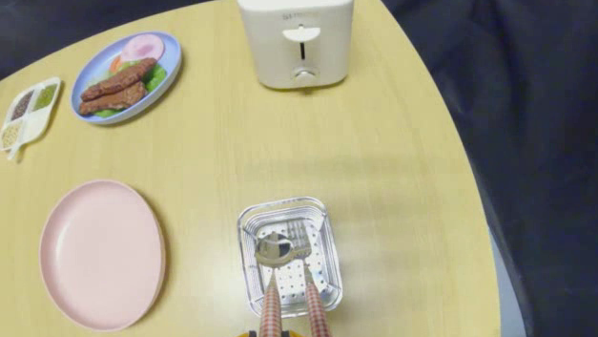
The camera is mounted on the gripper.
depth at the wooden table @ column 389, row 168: 352 millimeters.
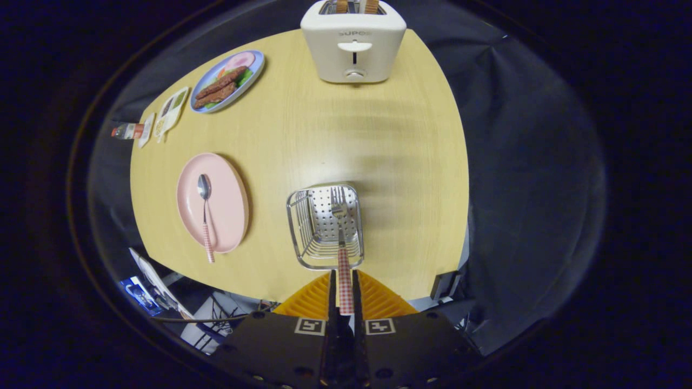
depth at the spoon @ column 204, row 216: 262 millimeters.
